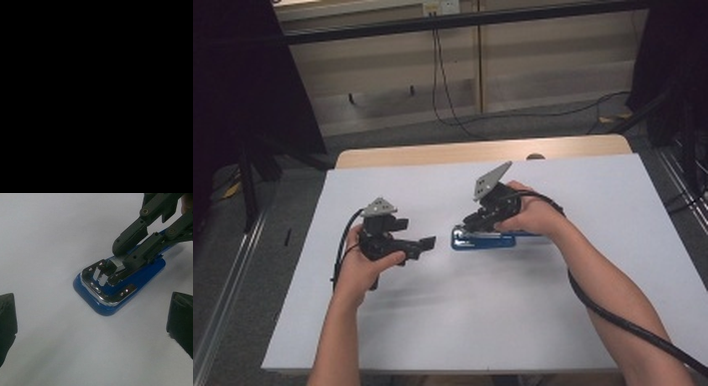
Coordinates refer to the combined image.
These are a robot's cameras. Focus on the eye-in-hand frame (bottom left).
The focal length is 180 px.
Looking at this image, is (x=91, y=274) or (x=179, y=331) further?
(x=91, y=274)

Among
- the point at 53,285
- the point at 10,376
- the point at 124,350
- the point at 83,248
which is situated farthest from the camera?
the point at 83,248

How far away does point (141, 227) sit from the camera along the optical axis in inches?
6.92

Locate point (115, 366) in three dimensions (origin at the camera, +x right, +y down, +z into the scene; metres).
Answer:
(0.016, 0.068, 0.163)

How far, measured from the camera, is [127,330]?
0.622ft

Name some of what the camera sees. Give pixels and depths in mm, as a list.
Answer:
- silver strip [116, 263]: 182 mm

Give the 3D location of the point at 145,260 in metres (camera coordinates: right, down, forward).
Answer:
(0.045, -0.027, 0.177)

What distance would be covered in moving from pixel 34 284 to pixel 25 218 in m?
0.124

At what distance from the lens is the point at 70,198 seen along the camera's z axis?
0.324 meters

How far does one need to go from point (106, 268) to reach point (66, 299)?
0.171 feet

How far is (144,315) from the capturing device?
20.9cm

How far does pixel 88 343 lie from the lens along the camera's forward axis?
169 millimetres

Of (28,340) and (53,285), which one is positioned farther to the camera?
(53,285)

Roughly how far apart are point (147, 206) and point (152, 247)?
41mm

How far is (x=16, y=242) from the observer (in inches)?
8.72

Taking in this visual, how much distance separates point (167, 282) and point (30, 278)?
176 mm

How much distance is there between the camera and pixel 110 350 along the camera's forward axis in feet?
0.563

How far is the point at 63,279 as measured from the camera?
0.206 m
